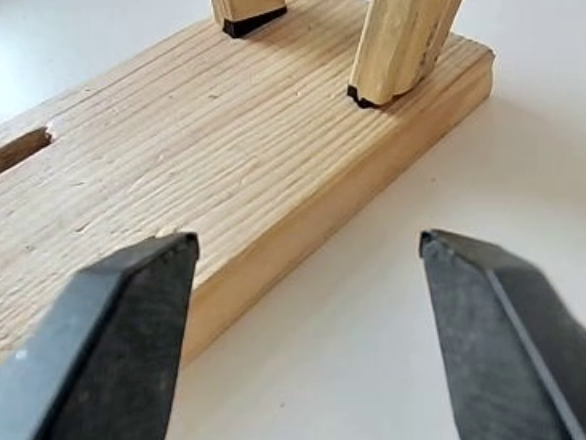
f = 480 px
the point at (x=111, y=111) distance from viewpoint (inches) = 8
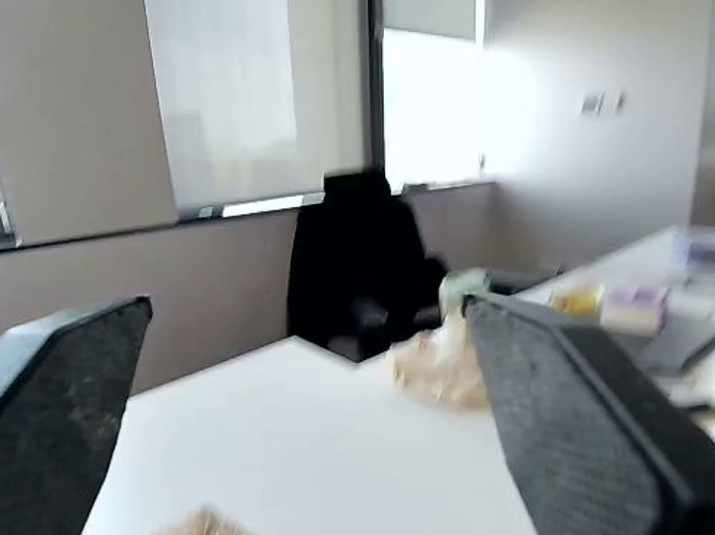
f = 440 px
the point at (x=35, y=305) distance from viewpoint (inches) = 41
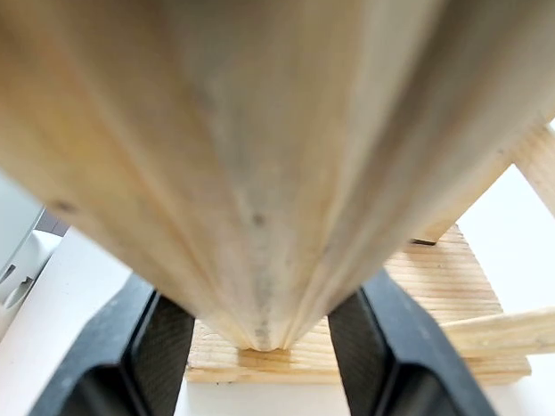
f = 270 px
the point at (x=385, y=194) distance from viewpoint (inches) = 2
